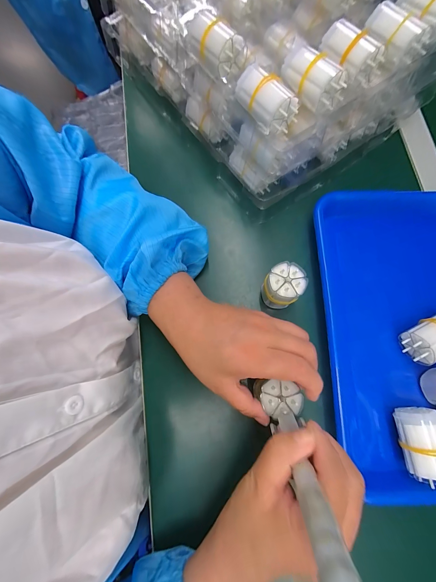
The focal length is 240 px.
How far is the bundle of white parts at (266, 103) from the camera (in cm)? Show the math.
Edge pixels: (242, 72), (288, 125)
Real size ≈ 7.0 cm
Size in the image = sqrt((288 - 242)^2 + (125 - 72)^2) = 70 px
Distance from the camera = focal length * real size / size in the image = 240 * 7.0 / 70 = 24.0 cm
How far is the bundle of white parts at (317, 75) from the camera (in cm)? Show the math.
Edge pixels: (286, 56), (341, 101)
Real size ≈ 6.9 cm
Size in the image = sqrt((341 - 286)^2 + (101 - 56)^2) = 71 px
Distance from the camera = focal length * real size / size in the image = 240 * 6.9 / 71 = 23.3 cm
